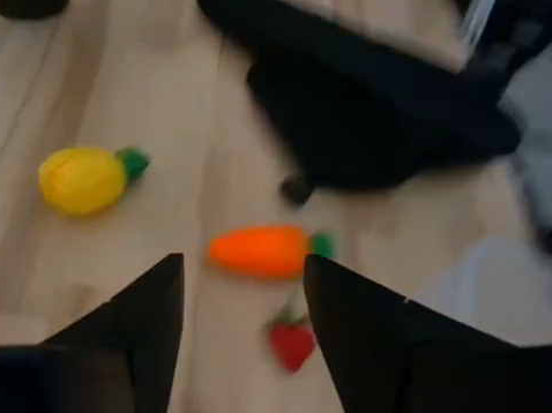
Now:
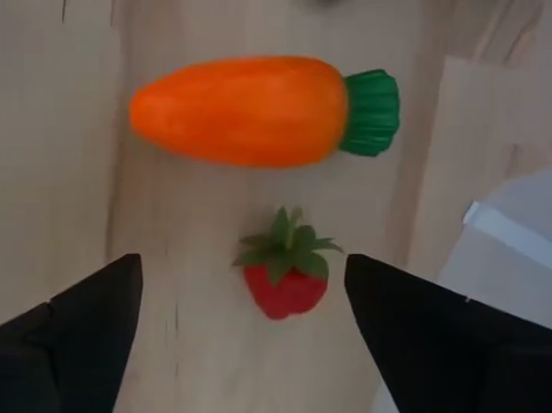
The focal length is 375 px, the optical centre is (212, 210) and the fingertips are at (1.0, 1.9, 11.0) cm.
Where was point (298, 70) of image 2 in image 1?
[287, 231]
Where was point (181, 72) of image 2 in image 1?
[235, 231]
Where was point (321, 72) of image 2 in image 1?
[297, 232]
